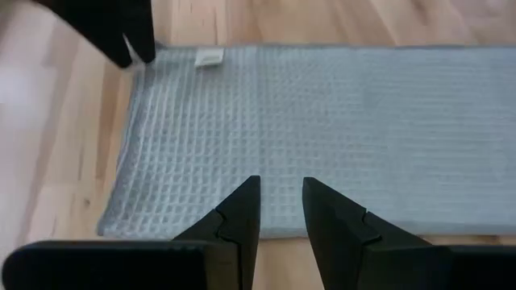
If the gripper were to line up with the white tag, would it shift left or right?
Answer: left
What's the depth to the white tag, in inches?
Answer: 9.5in
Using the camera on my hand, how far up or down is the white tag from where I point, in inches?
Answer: up 2.0in
